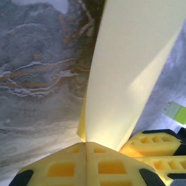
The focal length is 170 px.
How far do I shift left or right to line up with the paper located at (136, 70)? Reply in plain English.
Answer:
Roughly 34 mm right.
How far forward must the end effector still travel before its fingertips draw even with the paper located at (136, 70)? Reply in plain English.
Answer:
Looks like 38 mm.
